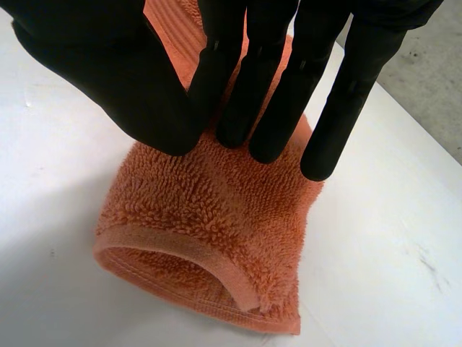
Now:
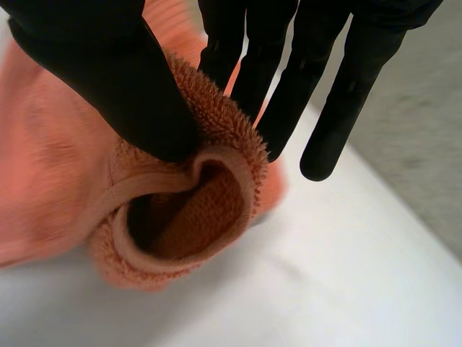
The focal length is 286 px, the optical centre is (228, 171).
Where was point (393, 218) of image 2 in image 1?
[389, 118]
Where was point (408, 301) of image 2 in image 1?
[388, 191]
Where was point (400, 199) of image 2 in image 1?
[403, 99]
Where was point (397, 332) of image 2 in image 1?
[369, 216]
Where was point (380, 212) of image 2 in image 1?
[374, 111]
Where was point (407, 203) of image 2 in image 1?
[410, 103]
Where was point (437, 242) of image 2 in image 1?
[440, 141]
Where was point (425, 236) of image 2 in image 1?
[426, 136]
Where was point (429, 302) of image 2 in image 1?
[414, 192]
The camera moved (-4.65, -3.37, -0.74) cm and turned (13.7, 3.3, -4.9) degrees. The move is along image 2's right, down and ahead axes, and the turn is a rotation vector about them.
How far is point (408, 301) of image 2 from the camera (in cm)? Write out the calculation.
In image 1: (388, 191)
Lens distortion: small
Without the rotation = (388, 191) rotated by (-13.7, -3.3, 4.9) degrees = (369, 274)
Parallax in x = 369 − 408 = -39 px
Pixels from centre = 369 − 228 = 141 px
Depth = (focal length × move right − pixels from centre × move ahead) / parallax = (286 × (-4.65) − 141 × (-0.74)) / (-39) = (-1329.9 − (-104.34)) / (-39) = -1225.56 / (-39) = 31.4 cm
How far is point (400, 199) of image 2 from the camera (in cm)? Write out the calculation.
In image 1: (403, 99)
Lens distortion: small
Without the rotation = (403, 99) rotated by (-13.7, -3.3, 4.9) degrees = (380, 183)
Parallax in x = 380 − 400 = -20 px
Pixels from centre = 380 − 228 = 152 px
Depth = (focal length × move right − pixels from centre × move ahead) / parallax = (286 × (-4.65) − 152 × (-0.74)) / (-20) = (-1329.9 − (-112.48)) / (-20) = -1217.42 / (-20) = 60.9 cm
